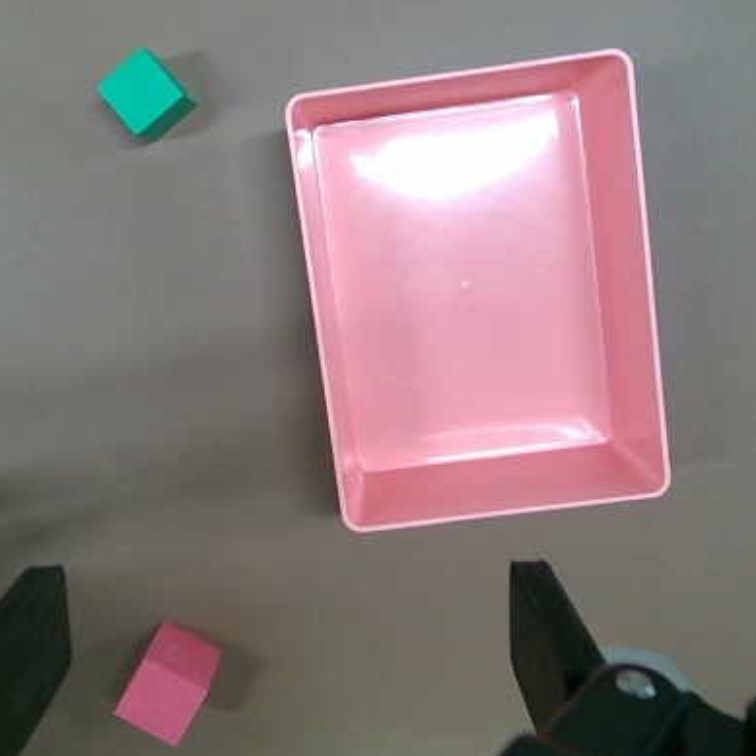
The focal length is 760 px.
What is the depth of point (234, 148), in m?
0.627
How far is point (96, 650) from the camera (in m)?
0.688
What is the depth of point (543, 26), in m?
0.603
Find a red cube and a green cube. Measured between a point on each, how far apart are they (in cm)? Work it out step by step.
Red cube: pixel (170, 685), depth ≈ 62.8 cm
Green cube: pixel (142, 92), depth ≈ 57.7 cm
Difference in the image plane ≈ 48.4 cm
Depth difference = 62.8 - 57.7 = 5.1 cm
Total distance = √(difference in the image plane² + depth difference²) = √(48.4² + 5.1²) = 48.7 cm
